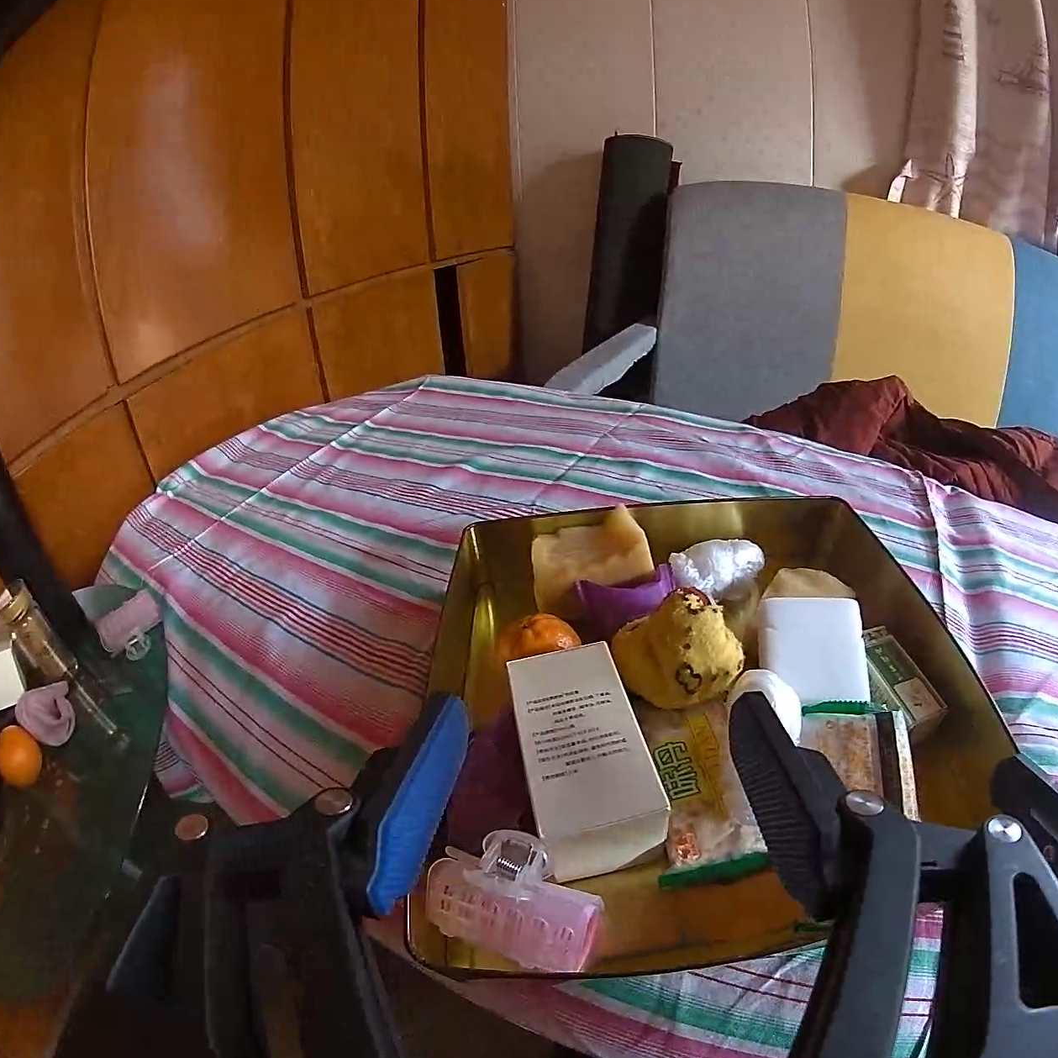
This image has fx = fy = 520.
Am I right that the cream box located at (588, 742) is wider than 0.1 meters? Answer yes or no.
No.
farther from camera: the orange or the cream box located at (588, 742)?
The orange.
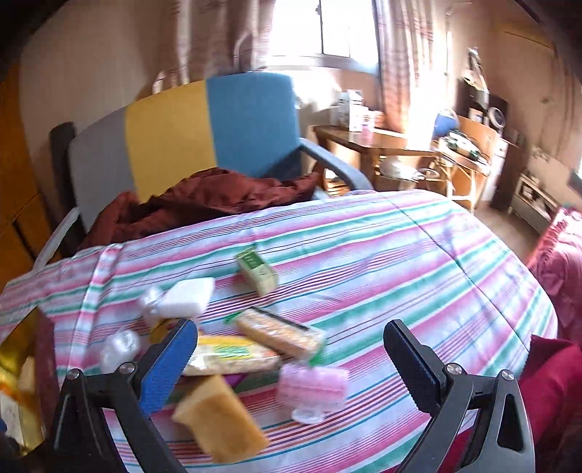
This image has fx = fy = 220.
farther from camera: the yellow packet or the white sponge located at (187, 297)?
The white sponge.
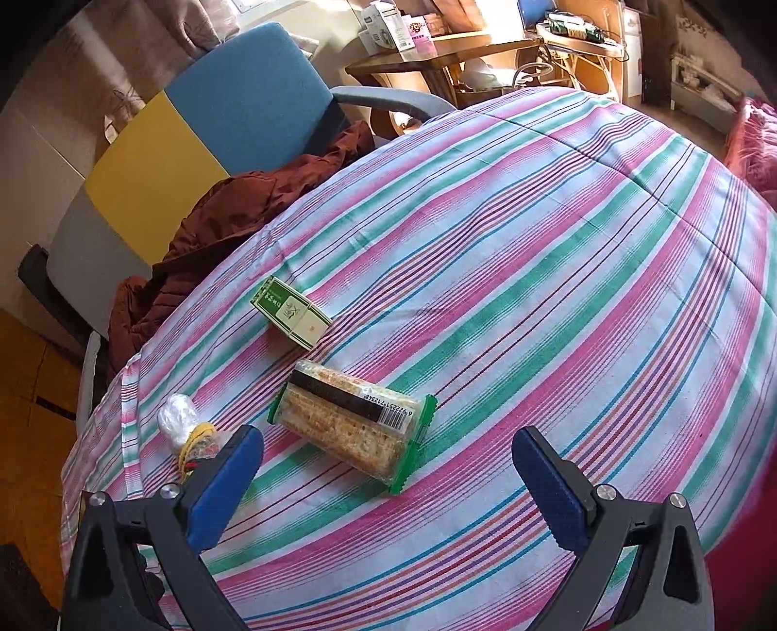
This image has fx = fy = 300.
farther from camera: the green box or the cracker pack?
The green box.
